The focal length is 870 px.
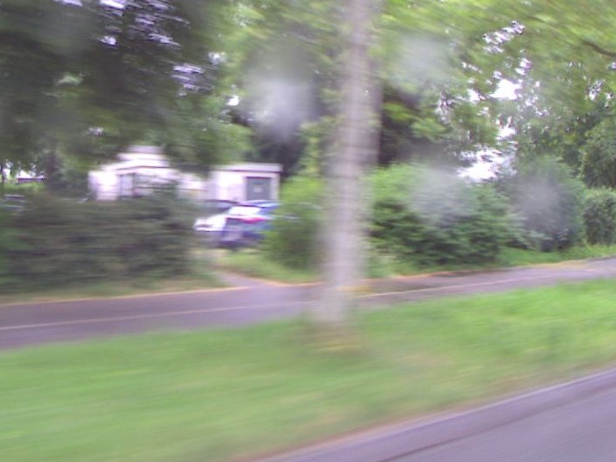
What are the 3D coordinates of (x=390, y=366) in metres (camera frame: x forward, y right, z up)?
(8.29, 0.72, -1.20)

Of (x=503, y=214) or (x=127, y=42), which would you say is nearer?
(x=127, y=42)

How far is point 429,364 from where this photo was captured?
8490 mm

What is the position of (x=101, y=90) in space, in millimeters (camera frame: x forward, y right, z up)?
(15653, -3784, 2499)

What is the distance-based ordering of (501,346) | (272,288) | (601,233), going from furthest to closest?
(601,233), (272,288), (501,346)

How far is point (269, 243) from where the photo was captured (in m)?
21.0

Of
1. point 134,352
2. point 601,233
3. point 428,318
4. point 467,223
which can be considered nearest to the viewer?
point 134,352

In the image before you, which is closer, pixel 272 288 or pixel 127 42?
pixel 127 42

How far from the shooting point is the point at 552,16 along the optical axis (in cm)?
1777

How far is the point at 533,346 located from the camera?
10140mm

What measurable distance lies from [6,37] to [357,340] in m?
6.91

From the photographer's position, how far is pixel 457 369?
27.7ft

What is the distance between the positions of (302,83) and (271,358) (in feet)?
23.9

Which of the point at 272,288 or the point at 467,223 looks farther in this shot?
the point at 467,223

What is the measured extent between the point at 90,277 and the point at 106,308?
8.60 feet

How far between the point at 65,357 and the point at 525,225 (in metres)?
27.8

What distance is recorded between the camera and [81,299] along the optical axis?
13554 mm

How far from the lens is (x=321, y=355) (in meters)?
8.54

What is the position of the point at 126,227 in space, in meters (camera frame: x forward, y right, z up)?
(15.70, -3.33, 0.06)

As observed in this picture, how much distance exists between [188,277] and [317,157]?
14168 mm

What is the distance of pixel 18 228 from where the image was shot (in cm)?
1492

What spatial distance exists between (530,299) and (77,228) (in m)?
7.68

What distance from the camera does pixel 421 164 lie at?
26199 mm
